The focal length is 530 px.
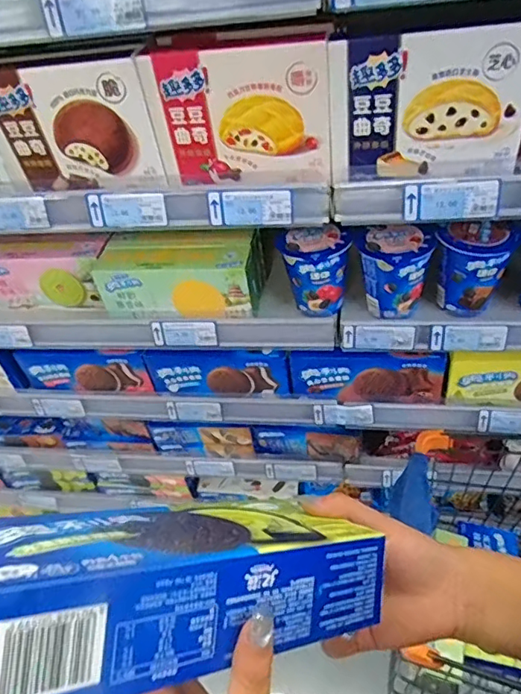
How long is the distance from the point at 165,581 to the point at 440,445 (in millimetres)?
638

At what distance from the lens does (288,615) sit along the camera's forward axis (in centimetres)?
25.6

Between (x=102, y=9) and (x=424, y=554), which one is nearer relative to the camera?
(x=424, y=554)

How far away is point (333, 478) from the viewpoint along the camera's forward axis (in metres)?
0.98

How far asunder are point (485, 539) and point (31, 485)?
95.1cm

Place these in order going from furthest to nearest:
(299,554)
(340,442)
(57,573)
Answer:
1. (340,442)
2. (299,554)
3. (57,573)

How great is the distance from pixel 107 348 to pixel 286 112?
1.470ft

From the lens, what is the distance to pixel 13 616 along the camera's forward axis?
7.12 inches

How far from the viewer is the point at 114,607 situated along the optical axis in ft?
0.67

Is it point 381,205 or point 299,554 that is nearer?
point 299,554

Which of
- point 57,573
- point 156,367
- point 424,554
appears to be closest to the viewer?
point 57,573

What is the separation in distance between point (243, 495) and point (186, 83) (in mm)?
814

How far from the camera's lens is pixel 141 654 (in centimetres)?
20.9

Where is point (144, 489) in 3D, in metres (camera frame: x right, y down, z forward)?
(-0.250, 0.307, 1.146)

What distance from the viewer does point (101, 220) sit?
632 mm

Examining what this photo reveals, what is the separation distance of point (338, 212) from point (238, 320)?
219 mm

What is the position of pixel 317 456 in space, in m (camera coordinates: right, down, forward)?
(0.103, 0.198, 0.961)

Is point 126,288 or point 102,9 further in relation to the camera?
point 126,288

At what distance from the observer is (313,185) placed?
1.914ft

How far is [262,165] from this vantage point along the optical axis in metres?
0.58

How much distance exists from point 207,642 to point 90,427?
2.815ft

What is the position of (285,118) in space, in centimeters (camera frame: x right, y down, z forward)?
(2.6, -23.1, 54.1)

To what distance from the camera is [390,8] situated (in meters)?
0.44
